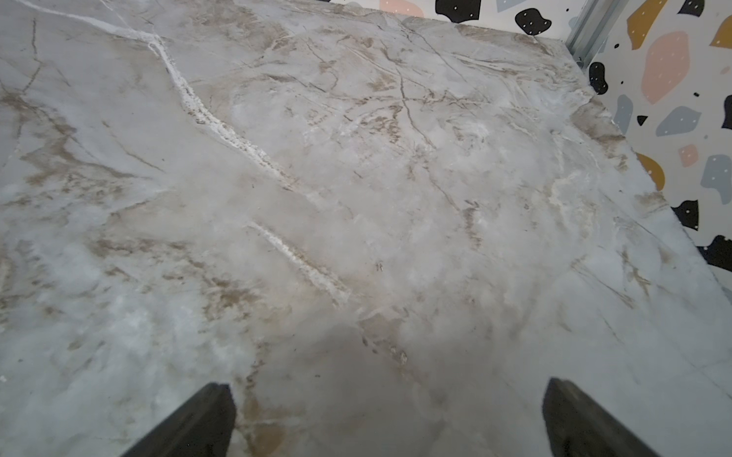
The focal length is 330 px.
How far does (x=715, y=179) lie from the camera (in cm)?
25.9

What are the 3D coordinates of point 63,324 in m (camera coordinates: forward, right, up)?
(0.155, -0.129, -0.038)

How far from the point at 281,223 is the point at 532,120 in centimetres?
22.6

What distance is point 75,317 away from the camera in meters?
0.157

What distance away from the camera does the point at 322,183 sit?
211 mm

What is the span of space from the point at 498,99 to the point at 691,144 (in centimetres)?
18.4

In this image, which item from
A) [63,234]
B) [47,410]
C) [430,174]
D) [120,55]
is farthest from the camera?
[120,55]

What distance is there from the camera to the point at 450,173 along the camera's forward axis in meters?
0.228

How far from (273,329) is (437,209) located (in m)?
0.116

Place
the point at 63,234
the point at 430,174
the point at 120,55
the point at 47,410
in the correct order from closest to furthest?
1. the point at 47,410
2. the point at 63,234
3. the point at 430,174
4. the point at 120,55

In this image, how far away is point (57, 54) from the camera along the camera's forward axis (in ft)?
0.827

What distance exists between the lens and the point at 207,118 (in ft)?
0.764

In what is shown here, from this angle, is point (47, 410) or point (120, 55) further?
point (120, 55)

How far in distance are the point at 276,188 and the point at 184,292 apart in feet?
0.237

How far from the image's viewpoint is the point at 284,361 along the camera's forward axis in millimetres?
154

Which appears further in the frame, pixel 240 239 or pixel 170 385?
pixel 240 239

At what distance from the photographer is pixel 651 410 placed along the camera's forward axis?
0.509 feet

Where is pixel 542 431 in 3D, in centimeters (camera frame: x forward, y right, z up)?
(14.7, 8.0, -8.5)

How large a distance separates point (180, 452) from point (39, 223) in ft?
0.540

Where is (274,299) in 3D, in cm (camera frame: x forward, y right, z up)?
(16.8, -4.4, -3.2)

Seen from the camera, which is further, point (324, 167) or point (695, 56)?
point (695, 56)

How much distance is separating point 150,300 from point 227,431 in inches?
3.58

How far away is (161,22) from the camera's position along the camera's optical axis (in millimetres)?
291
